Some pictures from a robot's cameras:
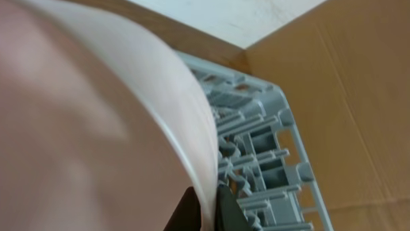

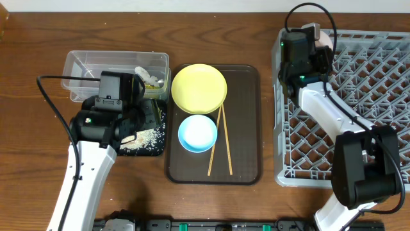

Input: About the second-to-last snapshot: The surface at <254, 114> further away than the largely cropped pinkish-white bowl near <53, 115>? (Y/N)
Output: Y.
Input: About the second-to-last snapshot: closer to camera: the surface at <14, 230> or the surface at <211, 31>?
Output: surface at <14, 230>
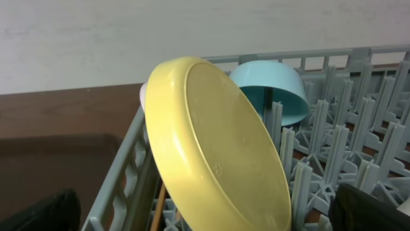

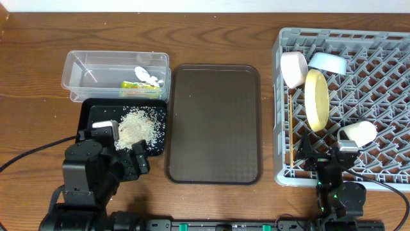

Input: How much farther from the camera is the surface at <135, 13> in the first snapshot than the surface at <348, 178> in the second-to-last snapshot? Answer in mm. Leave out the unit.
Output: 91
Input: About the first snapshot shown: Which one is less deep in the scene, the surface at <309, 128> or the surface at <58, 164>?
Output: surface at <58, 164>
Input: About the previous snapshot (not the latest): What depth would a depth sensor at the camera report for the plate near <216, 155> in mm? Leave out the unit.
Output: 163
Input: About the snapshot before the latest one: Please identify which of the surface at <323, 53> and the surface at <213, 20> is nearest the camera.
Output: surface at <323, 53>
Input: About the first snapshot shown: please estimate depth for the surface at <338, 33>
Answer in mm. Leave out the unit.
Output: 511
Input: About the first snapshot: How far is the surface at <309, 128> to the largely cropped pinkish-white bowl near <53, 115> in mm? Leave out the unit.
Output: 512
